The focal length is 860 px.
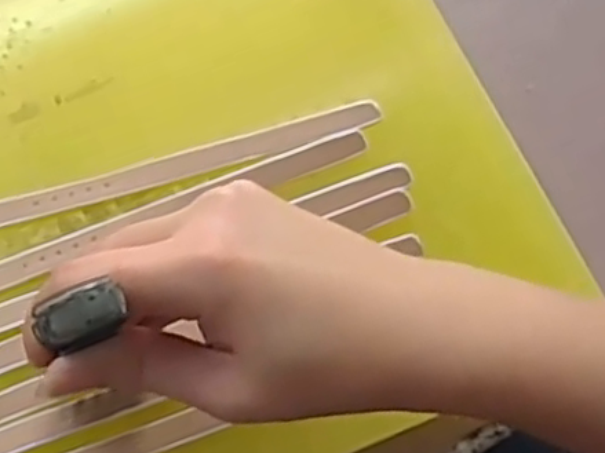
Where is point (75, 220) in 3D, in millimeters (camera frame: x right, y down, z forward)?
(-102, -3, 377)

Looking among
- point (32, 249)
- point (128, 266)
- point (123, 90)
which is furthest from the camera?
point (123, 90)

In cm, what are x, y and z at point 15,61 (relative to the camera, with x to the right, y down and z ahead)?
(-13.8, -8.0, 40.3)

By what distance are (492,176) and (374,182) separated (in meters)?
0.054

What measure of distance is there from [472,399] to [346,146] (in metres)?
0.165

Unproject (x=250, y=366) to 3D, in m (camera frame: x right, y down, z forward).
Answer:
(-0.016, 0.042, 0.258)

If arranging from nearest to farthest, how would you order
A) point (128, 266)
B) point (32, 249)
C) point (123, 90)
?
point (128, 266), point (32, 249), point (123, 90)

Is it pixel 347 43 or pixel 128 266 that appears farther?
pixel 347 43

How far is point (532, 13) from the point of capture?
46.5cm

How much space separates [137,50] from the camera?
413mm

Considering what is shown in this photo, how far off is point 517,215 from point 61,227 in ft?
0.672

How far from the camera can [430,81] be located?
0.421 metres

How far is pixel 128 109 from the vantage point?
403 mm

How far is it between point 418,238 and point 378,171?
37 millimetres

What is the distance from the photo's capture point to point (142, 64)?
16.19 inches

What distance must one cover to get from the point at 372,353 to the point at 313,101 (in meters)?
0.188

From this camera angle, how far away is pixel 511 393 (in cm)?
27.1

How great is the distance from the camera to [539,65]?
455mm

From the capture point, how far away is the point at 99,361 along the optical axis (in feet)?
0.876

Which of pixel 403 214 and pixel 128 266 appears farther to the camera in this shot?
pixel 403 214

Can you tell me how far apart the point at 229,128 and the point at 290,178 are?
4.0cm

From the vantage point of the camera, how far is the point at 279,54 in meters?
0.422
